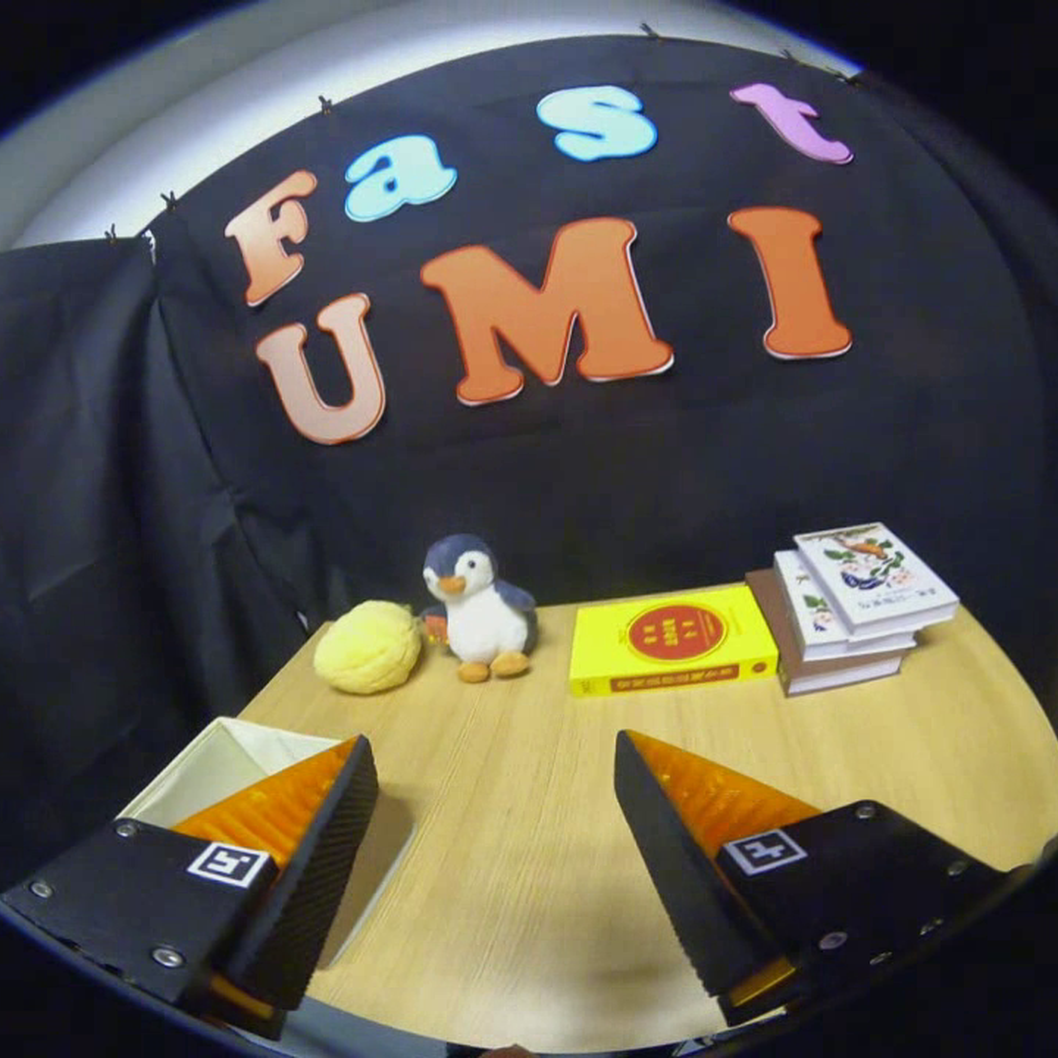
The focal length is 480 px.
What's the grasp width for the plush penguin?
4.6 inches
Can you measure the yellow round plush near (369, 644) to the yellow book near (688, 637)?
16.8 inches
The yellow round plush is how far from the camera?
25.4 inches
